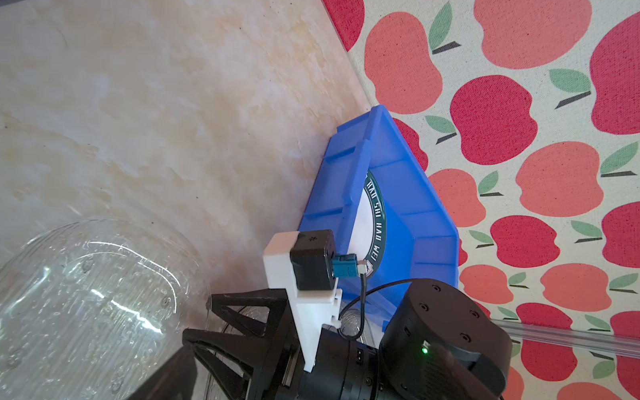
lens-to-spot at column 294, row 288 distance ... 0.178 m.
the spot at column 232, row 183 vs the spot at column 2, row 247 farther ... The spot at column 232, row 183.
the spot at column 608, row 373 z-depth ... 0.738 m.
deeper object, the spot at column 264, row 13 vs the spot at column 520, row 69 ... The spot at column 520, row 69.
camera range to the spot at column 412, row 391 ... 0.180 m.
